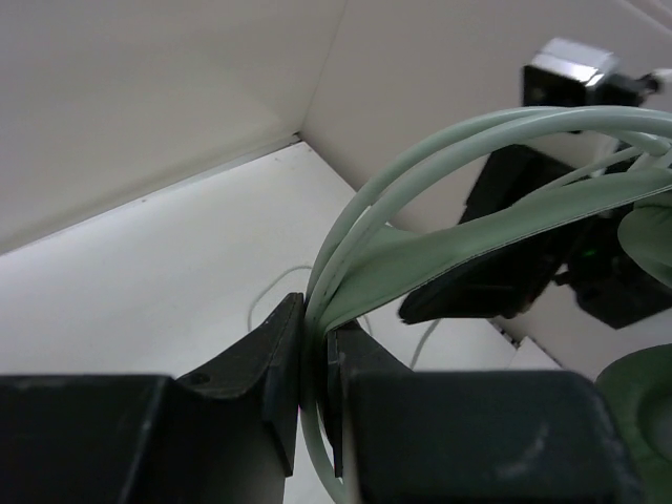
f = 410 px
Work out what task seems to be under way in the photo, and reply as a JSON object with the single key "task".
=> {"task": "handling a pair of headphones with a gripper"}
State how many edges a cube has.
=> 12 edges
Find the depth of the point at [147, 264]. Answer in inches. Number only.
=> 27.2
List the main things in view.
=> Headphones, black gripper fingers, blurry black device, white table, pale walls, thin cable
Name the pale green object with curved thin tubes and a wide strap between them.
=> Headphones
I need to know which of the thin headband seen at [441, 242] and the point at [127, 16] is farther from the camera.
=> point at [127, 16]
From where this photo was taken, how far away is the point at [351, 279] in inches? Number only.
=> 4.7
